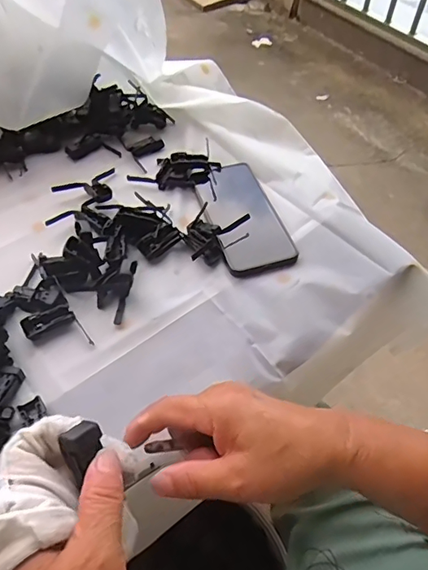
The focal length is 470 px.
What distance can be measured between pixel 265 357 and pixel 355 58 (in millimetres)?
1827

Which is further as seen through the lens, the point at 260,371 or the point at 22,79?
the point at 22,79

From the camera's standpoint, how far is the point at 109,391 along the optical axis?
40.7 cm

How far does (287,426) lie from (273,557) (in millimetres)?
347

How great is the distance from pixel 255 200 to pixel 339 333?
7.56 inches

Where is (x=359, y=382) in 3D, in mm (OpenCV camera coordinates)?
(297, 200, 961)

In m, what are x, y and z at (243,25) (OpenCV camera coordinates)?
(0.126, -1.097, 2.029)

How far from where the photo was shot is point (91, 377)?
41.9 cm

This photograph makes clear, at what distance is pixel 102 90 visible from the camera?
2.142 feet

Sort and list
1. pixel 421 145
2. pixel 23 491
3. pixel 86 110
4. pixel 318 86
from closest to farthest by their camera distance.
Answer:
pixel 23 491 → pixel 86 110 → pixel 421 145 → pixel 318 86

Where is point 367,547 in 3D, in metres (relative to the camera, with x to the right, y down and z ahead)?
(0.150, 0.257, 0.455)

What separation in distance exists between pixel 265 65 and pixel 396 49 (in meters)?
0.477

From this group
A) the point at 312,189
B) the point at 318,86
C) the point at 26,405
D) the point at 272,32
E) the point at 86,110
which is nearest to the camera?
the point at 26,405

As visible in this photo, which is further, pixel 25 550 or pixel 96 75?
pixel 96 75

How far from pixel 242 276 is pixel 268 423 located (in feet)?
0.781

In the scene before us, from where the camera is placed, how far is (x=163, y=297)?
1.553ft

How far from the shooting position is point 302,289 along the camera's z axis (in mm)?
475

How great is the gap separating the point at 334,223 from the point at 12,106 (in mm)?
421

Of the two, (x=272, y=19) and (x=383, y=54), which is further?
(x=272, y=19)

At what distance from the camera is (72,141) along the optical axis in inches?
24.08

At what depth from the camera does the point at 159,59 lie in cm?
66.0

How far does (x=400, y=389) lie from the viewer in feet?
3.162

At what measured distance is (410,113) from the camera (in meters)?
1.793
